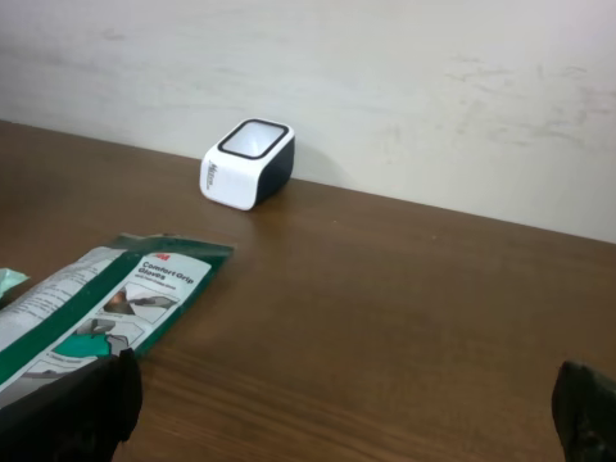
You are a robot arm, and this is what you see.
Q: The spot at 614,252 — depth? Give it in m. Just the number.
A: 0.531
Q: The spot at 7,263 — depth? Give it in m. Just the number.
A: 0.424
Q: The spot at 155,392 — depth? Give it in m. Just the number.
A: 0.303
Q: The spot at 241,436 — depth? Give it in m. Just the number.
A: 0.274
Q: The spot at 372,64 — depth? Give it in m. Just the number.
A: 0.562
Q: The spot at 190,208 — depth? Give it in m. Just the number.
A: 0.555
